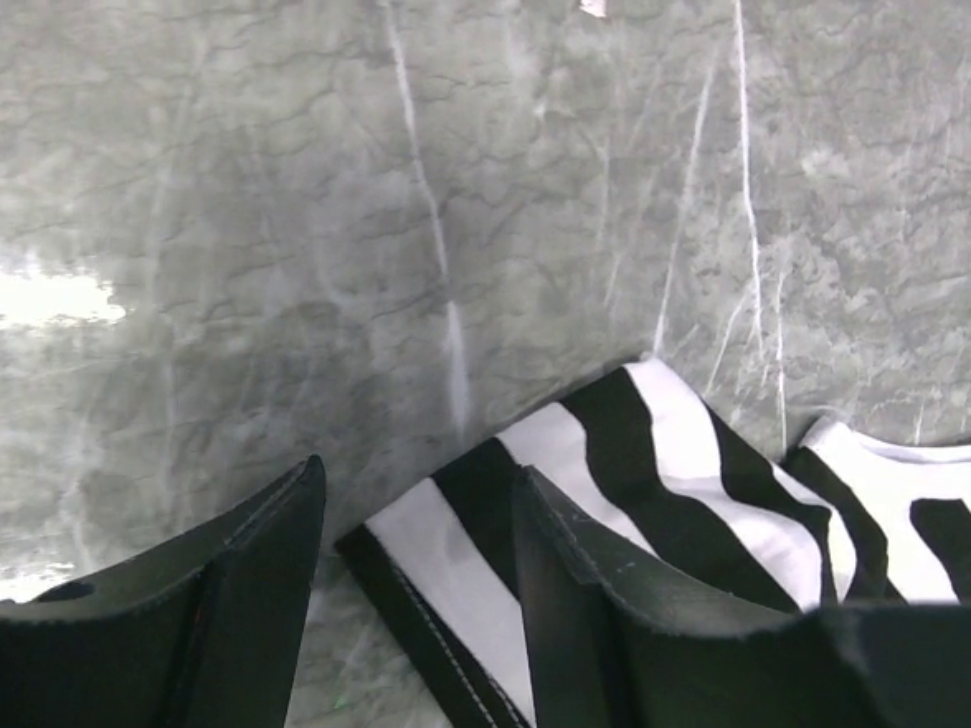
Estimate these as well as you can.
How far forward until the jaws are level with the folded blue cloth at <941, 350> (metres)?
Can't see any folded blue cloth

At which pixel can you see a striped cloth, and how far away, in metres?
<641, 479>, 0.179 metres

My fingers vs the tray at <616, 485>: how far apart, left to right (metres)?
Not in frame

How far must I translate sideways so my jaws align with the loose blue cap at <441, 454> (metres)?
Loose blue cap not visible

